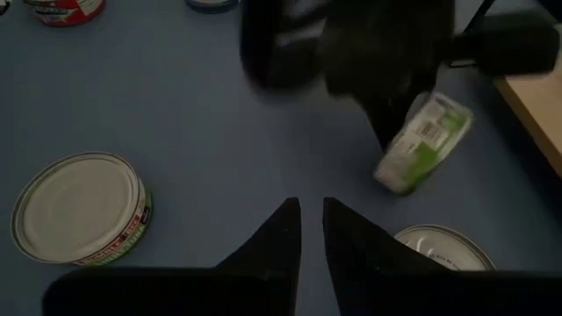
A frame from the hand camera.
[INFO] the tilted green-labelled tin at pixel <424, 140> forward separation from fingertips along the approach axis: 8.5 centimetres
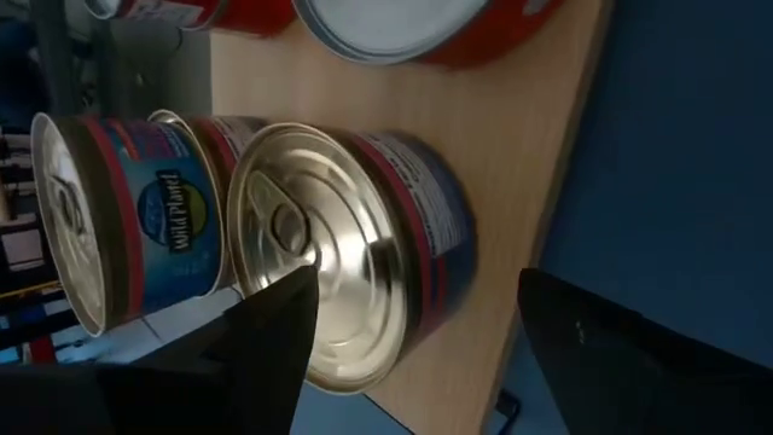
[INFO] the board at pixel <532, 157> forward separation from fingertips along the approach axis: 1.7 centimetres
